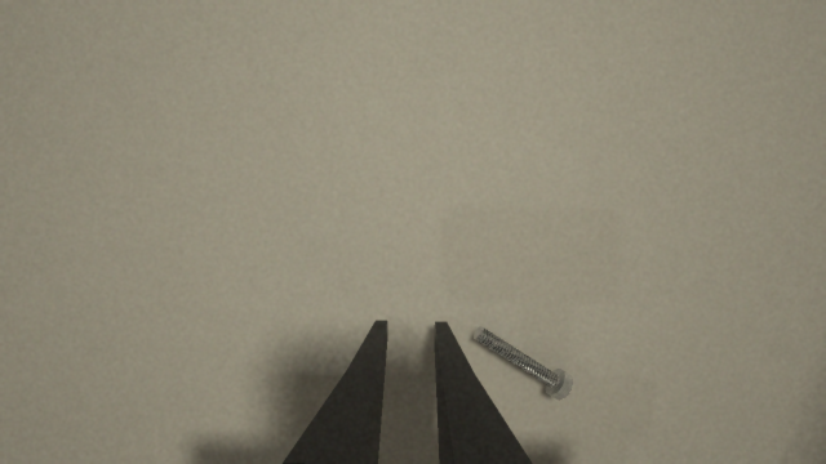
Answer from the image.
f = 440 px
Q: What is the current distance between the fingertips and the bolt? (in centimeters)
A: approx 5.1 cm
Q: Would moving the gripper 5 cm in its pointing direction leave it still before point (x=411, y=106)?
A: no
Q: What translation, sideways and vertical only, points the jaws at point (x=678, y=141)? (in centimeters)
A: Go 8.2 cm right and 5.5 cm up.
